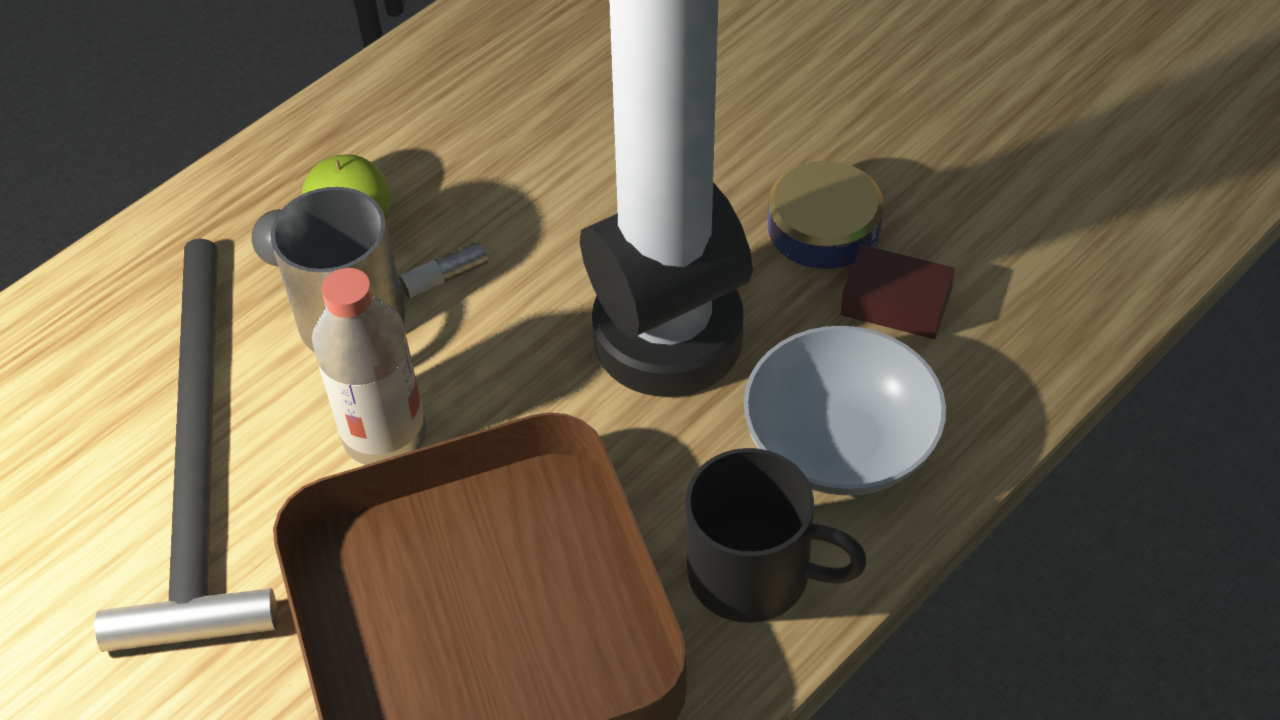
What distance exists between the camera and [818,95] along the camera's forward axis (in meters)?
1.404

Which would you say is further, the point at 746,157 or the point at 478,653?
the point at 746,157

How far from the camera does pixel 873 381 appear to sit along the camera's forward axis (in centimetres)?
121.3

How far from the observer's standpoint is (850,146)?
4.488 ft

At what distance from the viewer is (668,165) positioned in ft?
3.486

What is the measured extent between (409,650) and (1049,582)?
1.175 m

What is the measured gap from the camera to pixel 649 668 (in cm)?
109.4

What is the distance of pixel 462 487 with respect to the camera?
1.182 metres

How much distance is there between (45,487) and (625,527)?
1.321ft

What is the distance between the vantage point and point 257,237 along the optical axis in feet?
4.216

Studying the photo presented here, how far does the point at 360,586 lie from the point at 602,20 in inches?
22.24

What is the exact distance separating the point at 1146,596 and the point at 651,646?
3.754 feet

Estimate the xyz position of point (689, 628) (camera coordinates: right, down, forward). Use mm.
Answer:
(32, 171, 1114)

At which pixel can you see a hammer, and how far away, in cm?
[191, 496], 115.8 cm

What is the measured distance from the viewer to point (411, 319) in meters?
1.277

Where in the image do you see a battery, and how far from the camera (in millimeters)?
(443, 269), 1284 millimeters

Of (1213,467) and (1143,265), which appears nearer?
(1143,265)

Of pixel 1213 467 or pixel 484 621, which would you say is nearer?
pixel 484 621

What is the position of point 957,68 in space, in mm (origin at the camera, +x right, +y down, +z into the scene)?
(258, -237, 1417)
